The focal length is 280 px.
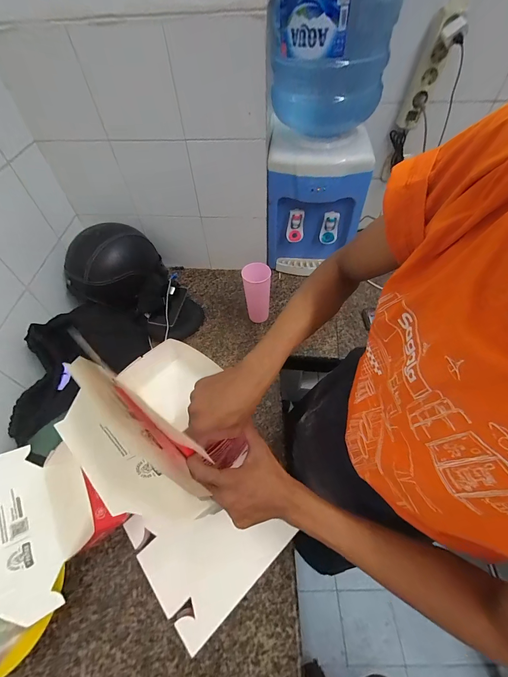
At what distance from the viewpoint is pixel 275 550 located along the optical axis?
0.493 meters

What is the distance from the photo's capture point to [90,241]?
0.758 m

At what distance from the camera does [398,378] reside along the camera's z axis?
30.3 centimetres

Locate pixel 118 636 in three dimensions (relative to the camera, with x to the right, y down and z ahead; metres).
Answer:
(-0.222, 0.488, 0.464)

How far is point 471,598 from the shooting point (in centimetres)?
29.0

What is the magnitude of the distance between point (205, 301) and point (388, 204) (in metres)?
0.684

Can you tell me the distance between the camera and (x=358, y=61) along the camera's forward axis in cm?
58.8

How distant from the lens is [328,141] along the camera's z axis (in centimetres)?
70.9

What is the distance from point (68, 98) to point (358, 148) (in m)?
0.657

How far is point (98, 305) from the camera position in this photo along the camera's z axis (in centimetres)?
78.3

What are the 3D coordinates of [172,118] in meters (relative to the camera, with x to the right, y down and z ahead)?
(-0.184, -0.494, 0.637)

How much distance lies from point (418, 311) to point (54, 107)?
0.843m

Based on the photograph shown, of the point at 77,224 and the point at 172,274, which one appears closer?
the point at 77,224

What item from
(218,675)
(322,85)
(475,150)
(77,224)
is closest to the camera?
(475,150)

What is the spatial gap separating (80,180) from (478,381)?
109.0 cm

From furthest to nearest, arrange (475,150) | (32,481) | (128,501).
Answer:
(32,481) > (128,501) > (475,150)

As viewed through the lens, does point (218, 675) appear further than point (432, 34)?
No

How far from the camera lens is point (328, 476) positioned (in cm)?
47.8

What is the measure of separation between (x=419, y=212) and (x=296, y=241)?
2.055ft

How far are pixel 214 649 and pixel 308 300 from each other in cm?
57.0

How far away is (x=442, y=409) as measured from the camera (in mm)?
246

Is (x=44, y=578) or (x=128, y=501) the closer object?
(x=128, y=501)

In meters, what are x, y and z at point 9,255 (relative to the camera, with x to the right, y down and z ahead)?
(-0.638, -0.217, 0.739)
